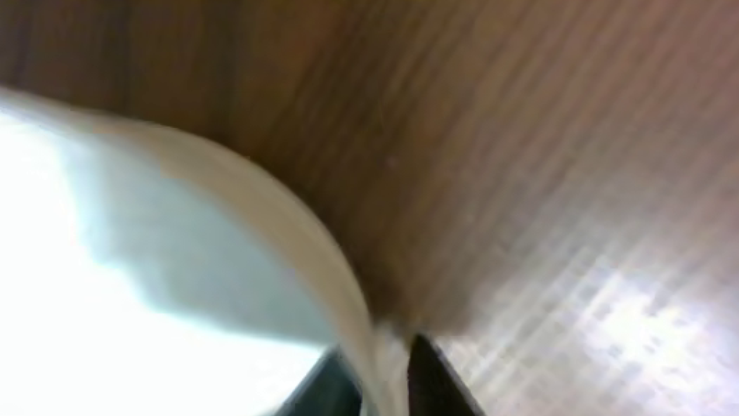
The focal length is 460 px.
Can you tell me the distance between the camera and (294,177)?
96 mm

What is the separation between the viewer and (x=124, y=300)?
0.104 meters

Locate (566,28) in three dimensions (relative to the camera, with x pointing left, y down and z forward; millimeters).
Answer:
(-36, -33, 82)

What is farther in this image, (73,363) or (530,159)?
(73,363)

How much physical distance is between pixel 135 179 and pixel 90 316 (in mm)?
37

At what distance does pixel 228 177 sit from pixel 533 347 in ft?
0.249

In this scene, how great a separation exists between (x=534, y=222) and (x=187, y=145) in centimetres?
7.3

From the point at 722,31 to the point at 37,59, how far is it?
0.132 m

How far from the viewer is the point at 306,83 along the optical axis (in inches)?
3.53

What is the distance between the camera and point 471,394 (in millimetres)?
106

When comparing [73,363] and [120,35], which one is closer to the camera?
[120,35]

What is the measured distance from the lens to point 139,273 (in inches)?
4.01

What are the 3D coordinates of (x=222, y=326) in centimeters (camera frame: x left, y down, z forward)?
(3.3, 2.7, 10.3)

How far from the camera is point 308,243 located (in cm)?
9.7

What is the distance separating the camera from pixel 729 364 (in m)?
0.097

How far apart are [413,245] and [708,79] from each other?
0.210ft

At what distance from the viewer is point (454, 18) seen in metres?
0.083

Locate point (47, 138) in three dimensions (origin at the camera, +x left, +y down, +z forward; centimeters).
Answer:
(6.7, -1.4, 9.5)

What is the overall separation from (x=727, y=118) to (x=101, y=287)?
134 millimetres

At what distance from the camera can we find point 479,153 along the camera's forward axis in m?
0.090
